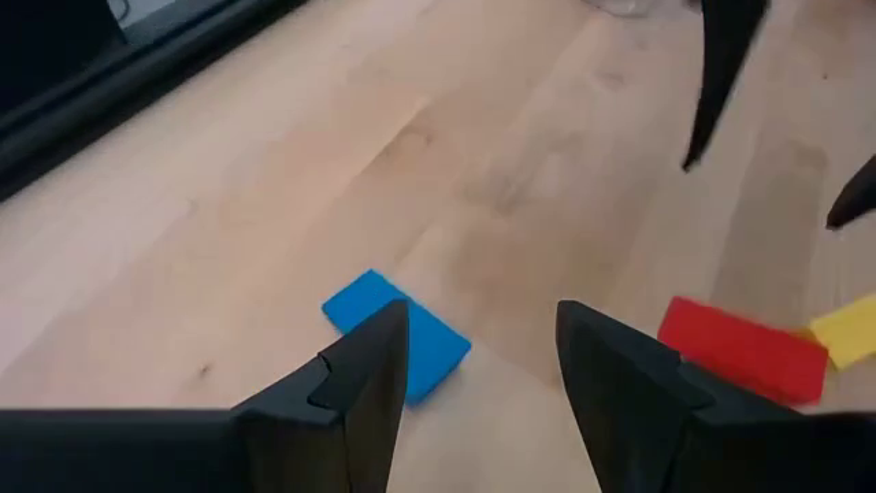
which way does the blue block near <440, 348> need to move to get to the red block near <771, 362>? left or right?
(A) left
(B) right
B
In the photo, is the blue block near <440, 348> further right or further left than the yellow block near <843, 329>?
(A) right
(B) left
B
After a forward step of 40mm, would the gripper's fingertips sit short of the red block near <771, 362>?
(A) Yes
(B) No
A
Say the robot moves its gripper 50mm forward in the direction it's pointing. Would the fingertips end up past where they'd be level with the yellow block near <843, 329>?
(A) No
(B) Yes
A
